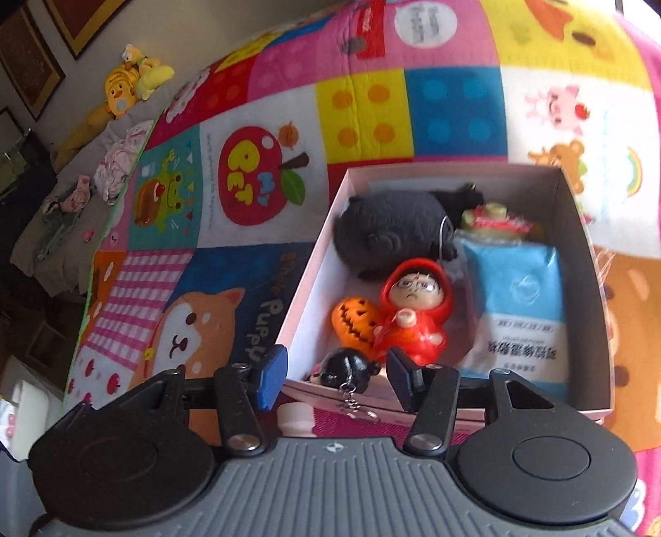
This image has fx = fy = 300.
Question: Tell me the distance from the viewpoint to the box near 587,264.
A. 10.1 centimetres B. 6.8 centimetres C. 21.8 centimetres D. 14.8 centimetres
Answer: D

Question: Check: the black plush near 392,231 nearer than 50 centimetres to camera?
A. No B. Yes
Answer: B

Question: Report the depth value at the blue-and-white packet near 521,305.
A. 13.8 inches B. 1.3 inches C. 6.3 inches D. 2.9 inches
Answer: C

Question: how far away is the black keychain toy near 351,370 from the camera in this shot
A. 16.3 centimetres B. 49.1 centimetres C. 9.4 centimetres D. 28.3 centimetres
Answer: A

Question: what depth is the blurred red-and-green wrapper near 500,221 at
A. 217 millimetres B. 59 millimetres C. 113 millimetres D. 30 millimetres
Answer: A

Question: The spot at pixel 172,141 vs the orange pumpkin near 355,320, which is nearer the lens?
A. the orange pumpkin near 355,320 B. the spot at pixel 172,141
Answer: A

